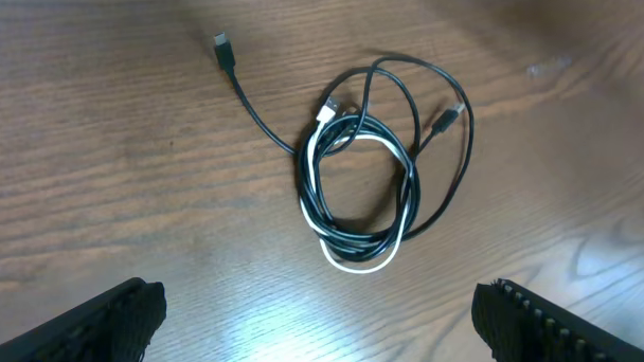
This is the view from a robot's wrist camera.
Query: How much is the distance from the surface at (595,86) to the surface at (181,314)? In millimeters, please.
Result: Around 576 mm.
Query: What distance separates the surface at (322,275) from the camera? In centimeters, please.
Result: Around 32.1 cm.
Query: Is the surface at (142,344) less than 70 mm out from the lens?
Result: No.
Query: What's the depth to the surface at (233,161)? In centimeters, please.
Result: The camera is 30.2 cm from the surface at (233,161).
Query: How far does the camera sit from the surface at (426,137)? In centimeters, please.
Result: It's about 37.0 cm away.
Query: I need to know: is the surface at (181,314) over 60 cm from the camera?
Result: No.
